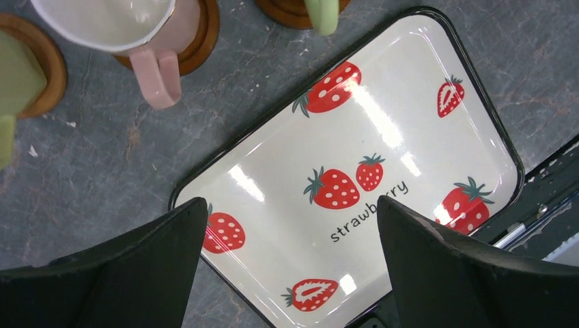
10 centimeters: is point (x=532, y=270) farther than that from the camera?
no

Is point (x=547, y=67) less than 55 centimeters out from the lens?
yes

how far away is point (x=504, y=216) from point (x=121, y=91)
46.9 centimeters

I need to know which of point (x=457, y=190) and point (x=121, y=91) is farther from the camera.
point (x=457, y=190)

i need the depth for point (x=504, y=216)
37.6 centimeters

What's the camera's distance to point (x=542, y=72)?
33.8 centimeters

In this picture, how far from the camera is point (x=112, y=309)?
7.1 centimeters

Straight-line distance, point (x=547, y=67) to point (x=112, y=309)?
45.4 centimeters

